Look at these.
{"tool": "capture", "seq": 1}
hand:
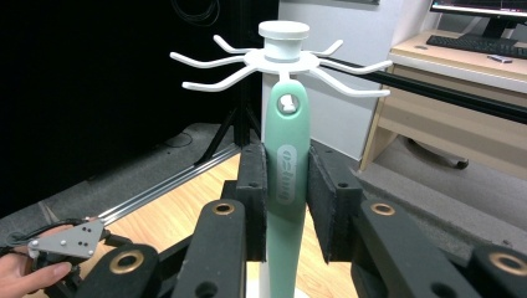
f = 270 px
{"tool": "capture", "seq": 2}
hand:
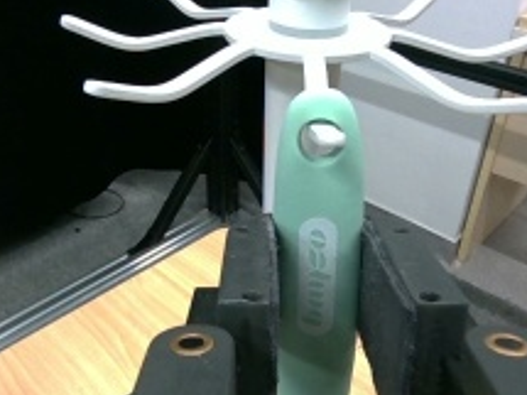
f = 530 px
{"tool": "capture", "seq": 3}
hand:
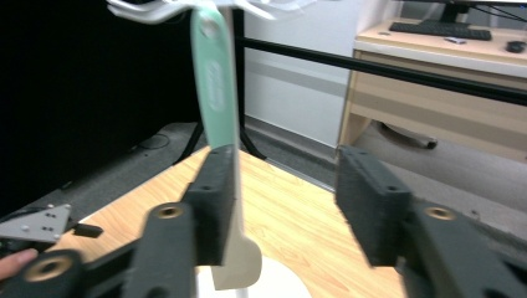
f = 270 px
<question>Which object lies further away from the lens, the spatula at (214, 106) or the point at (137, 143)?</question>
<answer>point at (137, 143)</answer>
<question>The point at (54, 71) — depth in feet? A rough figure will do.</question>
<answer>4</answer>
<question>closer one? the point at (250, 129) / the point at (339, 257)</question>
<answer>point at (339, 257)</answer>
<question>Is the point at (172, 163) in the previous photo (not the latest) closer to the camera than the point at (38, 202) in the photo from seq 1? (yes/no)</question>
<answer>No.</answer>
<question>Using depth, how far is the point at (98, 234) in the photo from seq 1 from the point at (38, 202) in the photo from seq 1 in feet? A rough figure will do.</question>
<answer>4</answer>
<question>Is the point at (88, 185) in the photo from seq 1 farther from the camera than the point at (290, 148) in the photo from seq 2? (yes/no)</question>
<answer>Yes.</answer>
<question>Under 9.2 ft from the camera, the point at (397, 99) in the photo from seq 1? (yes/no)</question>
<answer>Yes.</answer>
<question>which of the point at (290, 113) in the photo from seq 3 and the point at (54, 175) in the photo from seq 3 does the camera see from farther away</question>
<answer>point at (290, 113) in the photo from seq 3</answer>
